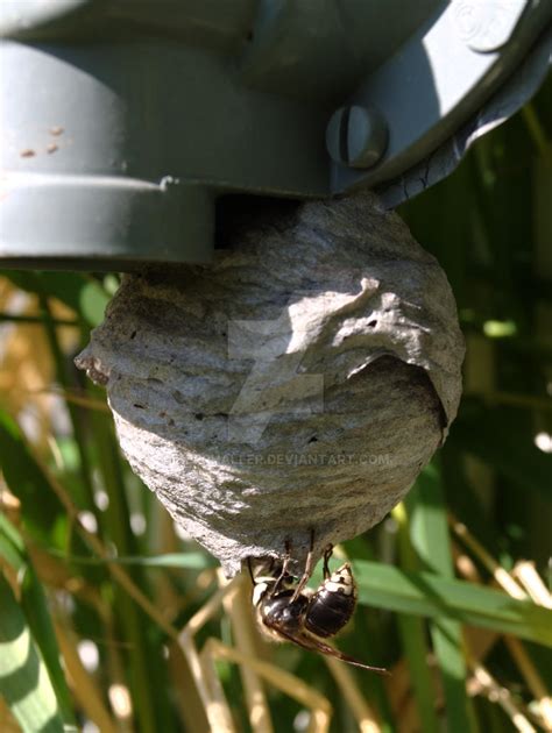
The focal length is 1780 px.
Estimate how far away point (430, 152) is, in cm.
26.4
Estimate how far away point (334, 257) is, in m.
0.278
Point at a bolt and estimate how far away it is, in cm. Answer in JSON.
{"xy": [356, 136], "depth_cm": 26.3}
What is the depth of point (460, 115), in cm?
25.6
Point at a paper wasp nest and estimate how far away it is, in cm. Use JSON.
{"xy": [283, 378], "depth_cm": 27.1}
